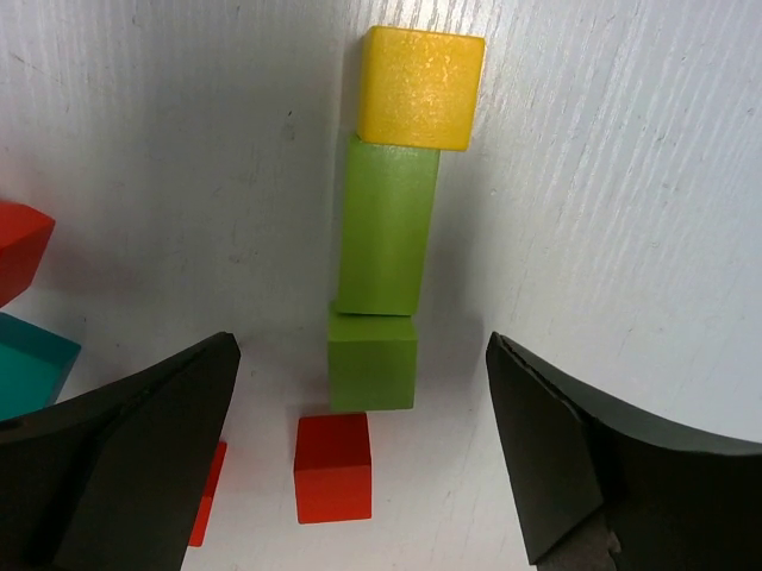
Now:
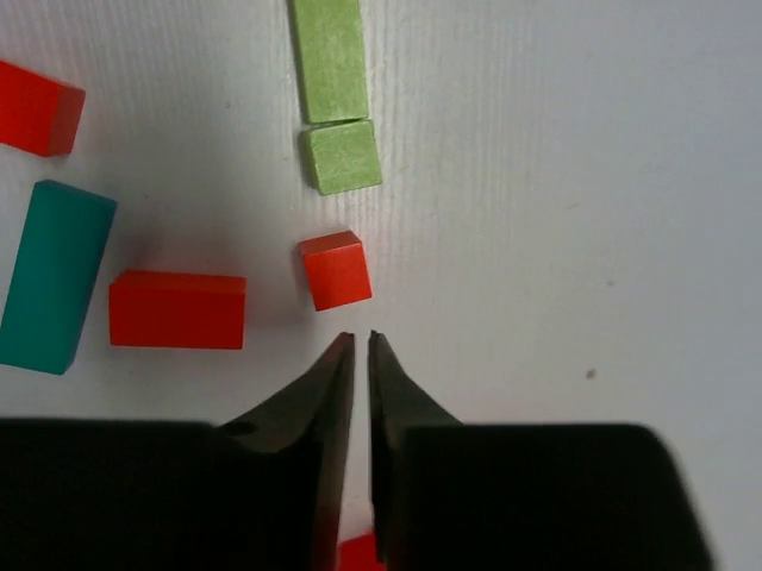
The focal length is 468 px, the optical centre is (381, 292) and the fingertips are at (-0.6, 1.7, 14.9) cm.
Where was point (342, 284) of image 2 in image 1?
[337, 503]
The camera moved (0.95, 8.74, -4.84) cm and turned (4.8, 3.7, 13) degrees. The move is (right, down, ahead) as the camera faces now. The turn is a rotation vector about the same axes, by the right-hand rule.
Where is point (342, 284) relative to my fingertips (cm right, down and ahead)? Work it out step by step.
In image 1: (337, 503)
Lens distortion: small
With the camera's turn undone = (337, 503) rotated by (-4.8, -3.7, -13) degrees = (360, 561)
Shift in y = 561 - 284 = 277 px
Pixels from centre = 561 - 292 = 269 px
Depth = (focal length * move down - pixels from centre * move ahead) / shift = (468 * 8.74 - 269 * (-4.84)) / 277 = (4090.32 - (-1301.96)) / 277 = 5392.28 / 277 = 19.5 cm
Right of the camera = (x - centre x) * depth / focal length = (342 - 381) * 19.5 / 468 = -1.6 cm
Down from the camera = (y - centre y) * depth / focal length = (284 - 292) * 19.5 / 468 = -0.3 cm
Offset = (right, down, depth) - fingertips = (-1.6, -0.3, 19.5) - (-0.6, 1.7, 14.9) = (-1.0, -2.0, 4.6) cm
If I closed now, would that point be between the fingertips? no
